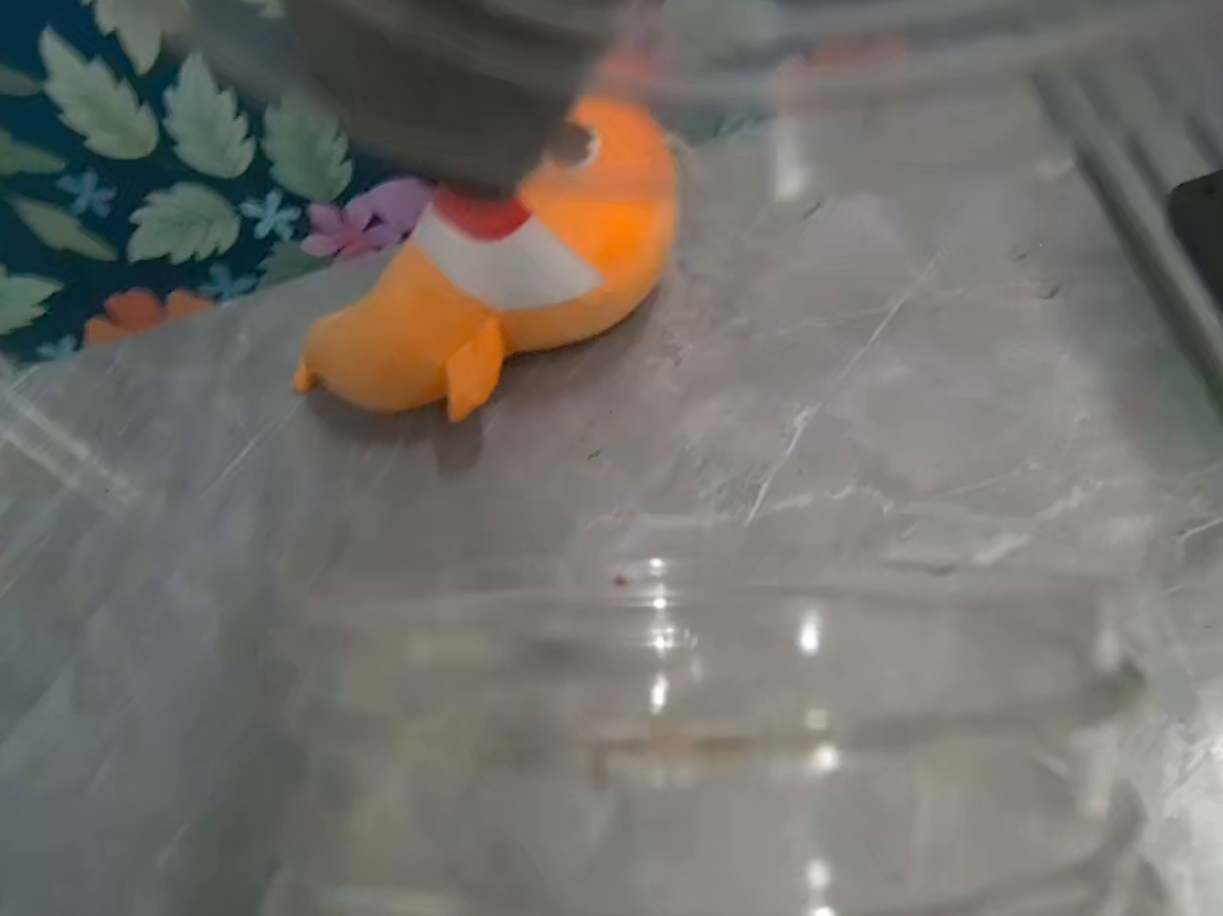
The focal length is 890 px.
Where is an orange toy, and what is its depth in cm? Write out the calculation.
Location: (506, 278)
Opposite edges: (325, 386), (674, 166)
Span in pixels = sqrt((674 - 325)^2 + (386 - 166)^2) = 413 px
Physical span ≈ 20.5 cm
Distance = focal length * physical span / span in pixels = 890 * 20.5 / 413 = 44.2 cm
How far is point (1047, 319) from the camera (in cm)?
41.6
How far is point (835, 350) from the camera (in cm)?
43.5
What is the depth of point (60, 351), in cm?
62.9
